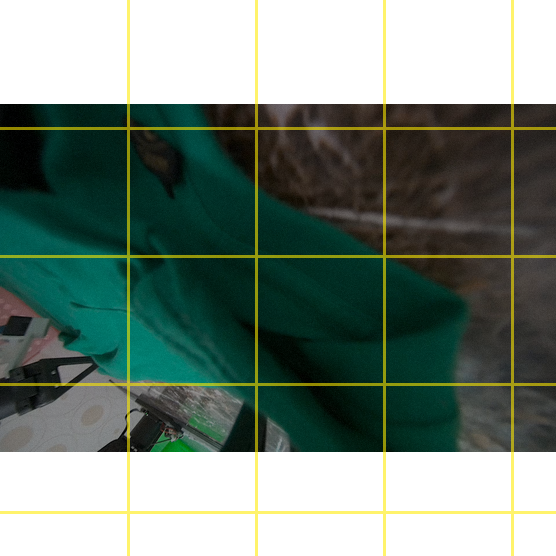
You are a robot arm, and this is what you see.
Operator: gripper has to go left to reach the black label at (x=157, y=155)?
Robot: Yes
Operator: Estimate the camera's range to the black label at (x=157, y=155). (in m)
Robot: Around 0.053 m.
